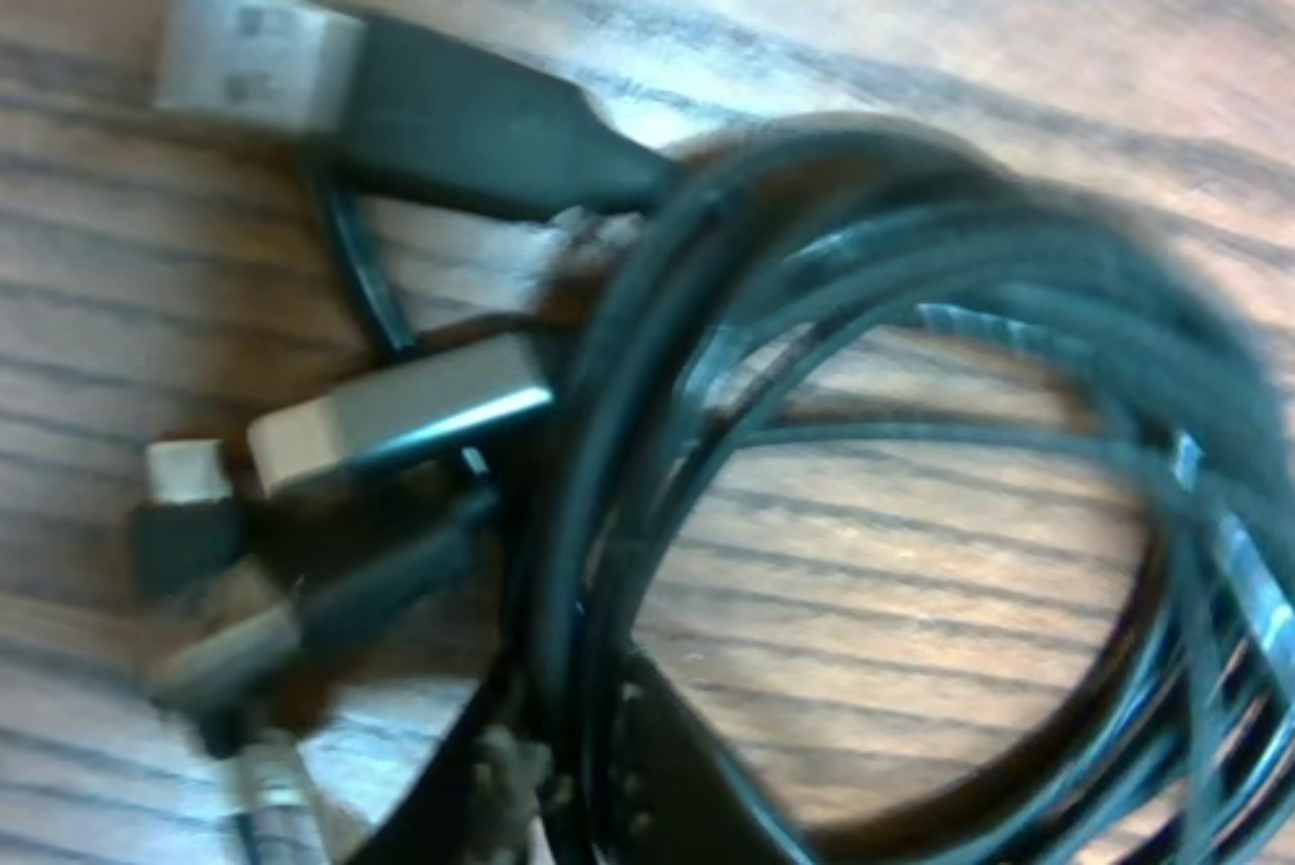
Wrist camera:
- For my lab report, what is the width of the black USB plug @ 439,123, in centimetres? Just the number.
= 1.6
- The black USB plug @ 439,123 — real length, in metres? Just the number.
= 0.050
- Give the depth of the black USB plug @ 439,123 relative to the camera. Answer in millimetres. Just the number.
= 82
